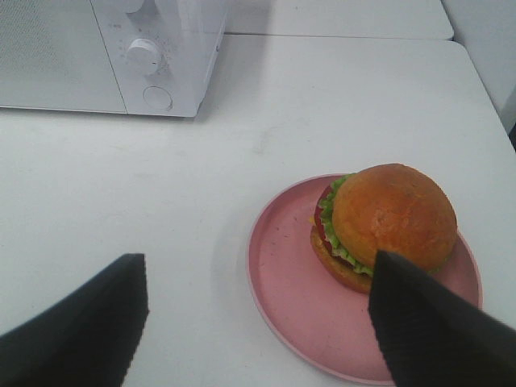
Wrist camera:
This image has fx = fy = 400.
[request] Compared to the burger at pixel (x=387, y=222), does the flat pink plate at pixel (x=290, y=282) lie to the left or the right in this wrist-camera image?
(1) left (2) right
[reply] 1
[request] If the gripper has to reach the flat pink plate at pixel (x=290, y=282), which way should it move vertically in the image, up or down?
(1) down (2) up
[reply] 1
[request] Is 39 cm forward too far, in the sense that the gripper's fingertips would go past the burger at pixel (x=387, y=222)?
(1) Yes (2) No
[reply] 1
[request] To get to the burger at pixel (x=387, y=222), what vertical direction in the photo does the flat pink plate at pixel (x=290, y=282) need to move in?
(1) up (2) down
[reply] 1
